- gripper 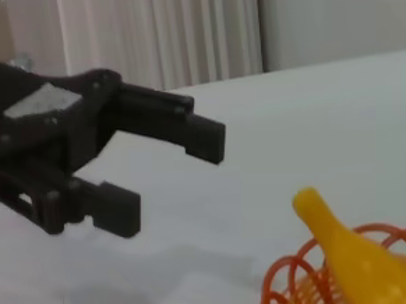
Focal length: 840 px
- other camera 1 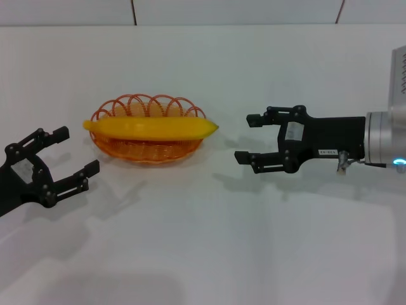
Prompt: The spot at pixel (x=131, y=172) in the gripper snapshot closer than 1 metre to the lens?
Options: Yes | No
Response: Yes

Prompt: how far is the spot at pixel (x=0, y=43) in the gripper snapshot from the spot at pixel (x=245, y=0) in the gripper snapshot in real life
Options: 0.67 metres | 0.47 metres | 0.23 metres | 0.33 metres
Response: 0.67 metres

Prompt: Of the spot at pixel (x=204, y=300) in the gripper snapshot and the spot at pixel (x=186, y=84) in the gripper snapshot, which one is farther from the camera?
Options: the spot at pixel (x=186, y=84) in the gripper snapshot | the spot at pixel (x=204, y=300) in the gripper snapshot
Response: the spot at pixel (x=186, y=84) in the gripper snapshot

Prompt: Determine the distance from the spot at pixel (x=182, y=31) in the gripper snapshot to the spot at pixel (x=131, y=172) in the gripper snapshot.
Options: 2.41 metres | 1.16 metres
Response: 1.16 metres

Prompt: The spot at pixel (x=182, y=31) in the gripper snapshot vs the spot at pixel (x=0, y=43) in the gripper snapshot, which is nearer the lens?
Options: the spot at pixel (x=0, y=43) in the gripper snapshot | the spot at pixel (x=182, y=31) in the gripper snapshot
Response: the spot at pixel (x=182, y=31) in the gripper snapshot

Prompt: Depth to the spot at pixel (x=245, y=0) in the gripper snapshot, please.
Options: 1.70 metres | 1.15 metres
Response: 1.70 metres

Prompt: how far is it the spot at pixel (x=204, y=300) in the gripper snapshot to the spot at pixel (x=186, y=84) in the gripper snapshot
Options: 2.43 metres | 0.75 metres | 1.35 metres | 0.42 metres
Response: 1.35 metres

